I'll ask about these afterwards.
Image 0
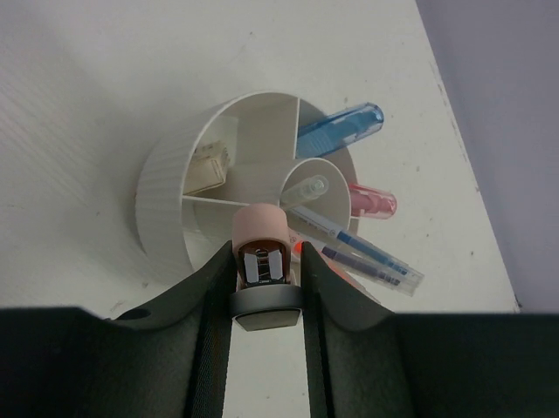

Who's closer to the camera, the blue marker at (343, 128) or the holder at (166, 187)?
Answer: The holder
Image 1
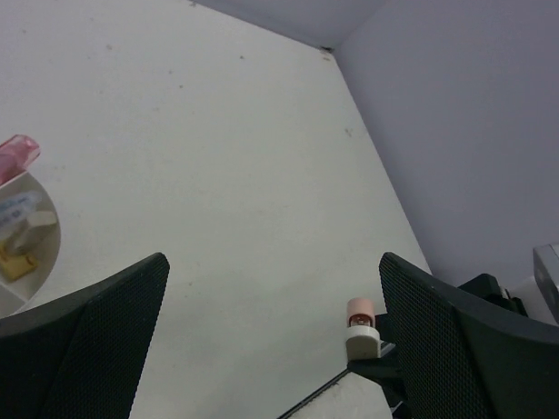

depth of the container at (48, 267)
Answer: 27.0 cm
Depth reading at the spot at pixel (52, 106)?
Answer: 41.4 cm
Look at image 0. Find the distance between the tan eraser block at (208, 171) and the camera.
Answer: 18.5 cm
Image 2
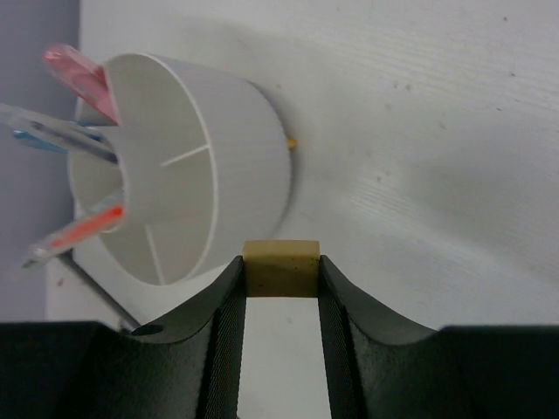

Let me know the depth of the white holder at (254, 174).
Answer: 19.8 cm
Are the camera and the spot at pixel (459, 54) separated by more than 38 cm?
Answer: No
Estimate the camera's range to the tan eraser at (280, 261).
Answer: 13.4 cm
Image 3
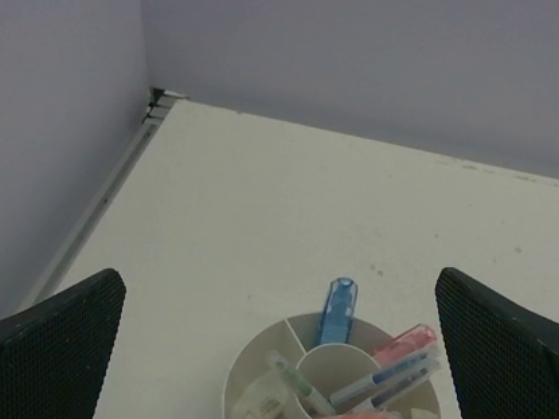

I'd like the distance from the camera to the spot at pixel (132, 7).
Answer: 66.7 cm
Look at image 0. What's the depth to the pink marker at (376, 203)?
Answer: 24.8 cm
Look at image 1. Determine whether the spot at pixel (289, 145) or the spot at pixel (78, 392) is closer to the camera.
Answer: The spot at pixel (78, 392)
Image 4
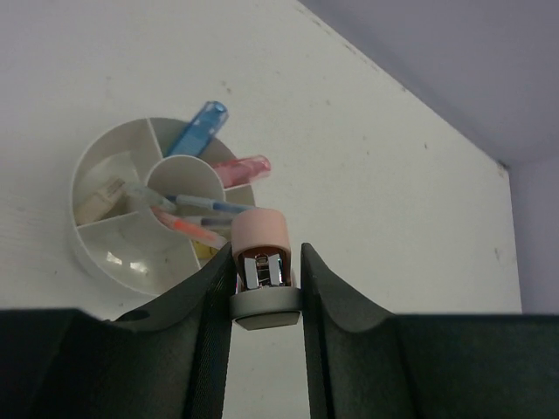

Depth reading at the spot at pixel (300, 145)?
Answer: 49.2 cm
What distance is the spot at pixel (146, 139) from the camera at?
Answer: 28.0 cm
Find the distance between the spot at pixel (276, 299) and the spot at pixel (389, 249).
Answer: 47.4 cm
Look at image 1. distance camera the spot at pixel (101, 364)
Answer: 9.8 cm
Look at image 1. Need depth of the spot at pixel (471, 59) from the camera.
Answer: 77.8 cm
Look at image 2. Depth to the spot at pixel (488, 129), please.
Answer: 18.6 cm
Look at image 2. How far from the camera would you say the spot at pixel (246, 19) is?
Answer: 25.8 cm
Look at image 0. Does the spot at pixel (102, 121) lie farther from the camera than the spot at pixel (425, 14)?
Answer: No
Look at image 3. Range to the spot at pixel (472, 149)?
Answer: 74.8 cm
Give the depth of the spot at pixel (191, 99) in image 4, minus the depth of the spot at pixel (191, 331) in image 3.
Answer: -7.2 cm
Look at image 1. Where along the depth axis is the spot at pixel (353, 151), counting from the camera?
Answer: 83.2 cm
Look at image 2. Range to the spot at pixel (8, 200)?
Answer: 45.2 cm
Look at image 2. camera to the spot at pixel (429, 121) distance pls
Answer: 20.2 cm
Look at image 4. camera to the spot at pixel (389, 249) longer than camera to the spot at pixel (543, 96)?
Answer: No
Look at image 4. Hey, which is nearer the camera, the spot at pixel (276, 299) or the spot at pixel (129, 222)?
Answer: The spot at pixel (276, 299)
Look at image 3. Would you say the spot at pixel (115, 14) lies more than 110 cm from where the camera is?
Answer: No
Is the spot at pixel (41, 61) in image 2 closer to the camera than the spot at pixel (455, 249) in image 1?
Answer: Yes
